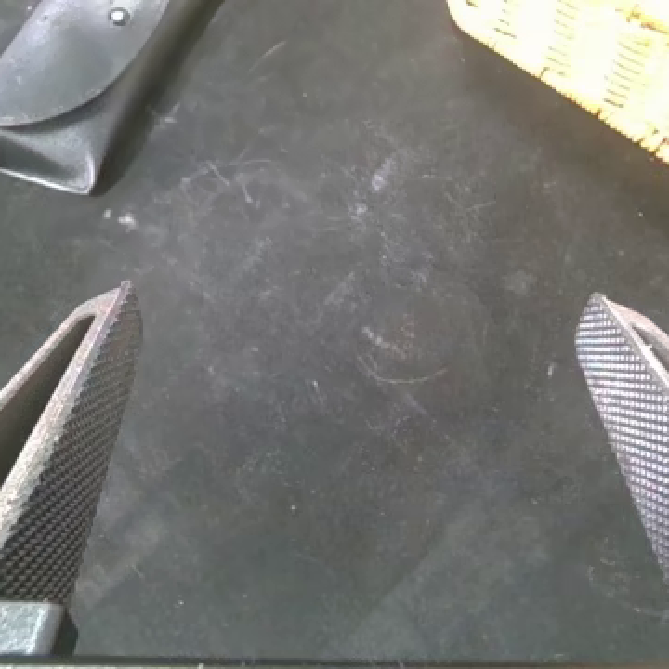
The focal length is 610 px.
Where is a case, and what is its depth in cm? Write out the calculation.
Pixel: (67, 95)
Edges: (18, 32), (137, 108)
Size in the image = sqrt((137 - 18)^2 + (108 - 32)^2) = 141 px
Actual size ≈ 7.0 cm
Depth = focal length * actual size / size in the image = 610 * 7.0 / 141 = 30.3 cm
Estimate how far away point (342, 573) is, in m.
0.242
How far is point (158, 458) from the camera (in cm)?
26.7
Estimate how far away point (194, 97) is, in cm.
31.5
